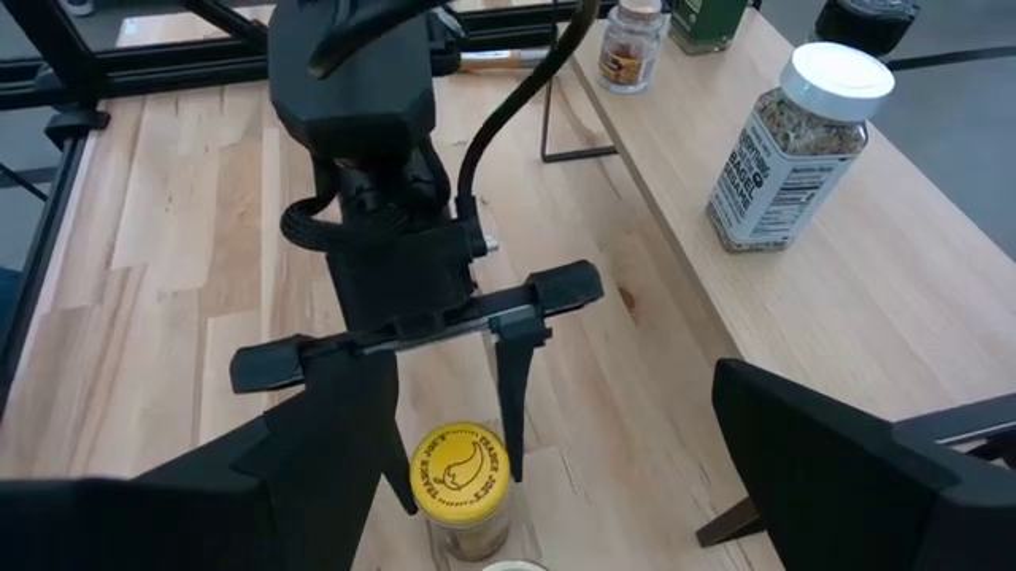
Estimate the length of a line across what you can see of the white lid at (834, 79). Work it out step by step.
Actual span ≈ 4.2 cm
Edges: (791, 58), (880, 103)
Span in the image = √((880 − 791)² + (103 − 58)²) = 100 px
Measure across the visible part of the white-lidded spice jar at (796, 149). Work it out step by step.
Actual span ≈ 5.3 cm
Edges: (751, 116), (836, 179)
Span in the image = √((836 − 751)² + (179 − 116)²) = 106 px
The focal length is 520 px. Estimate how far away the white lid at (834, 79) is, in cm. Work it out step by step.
Distance from the camera = focal length × actual span ÷ span in the image = 520 × 4.2 ÷ 100 = 21.8 cm
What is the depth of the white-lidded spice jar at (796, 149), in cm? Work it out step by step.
Distance from the camera = focal length × actual span ÷ span in the image = 520 × 5.3 ÷ 106 = 26.0 cm
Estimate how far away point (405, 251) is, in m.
0.196
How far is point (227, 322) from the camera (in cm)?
43.5
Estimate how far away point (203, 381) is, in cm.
40.4
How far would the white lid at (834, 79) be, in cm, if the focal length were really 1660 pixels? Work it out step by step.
Distance from the camera = focal length × actual span ÷ span in the image = 1660 × 4.2 ÷ 100 = 69.7 cm
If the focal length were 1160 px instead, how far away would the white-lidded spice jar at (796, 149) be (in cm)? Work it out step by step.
Distance from the camera = focal length × actual span ÷ span in the image = 1160 × 5.3 ÷ 106 = 58.0 cm
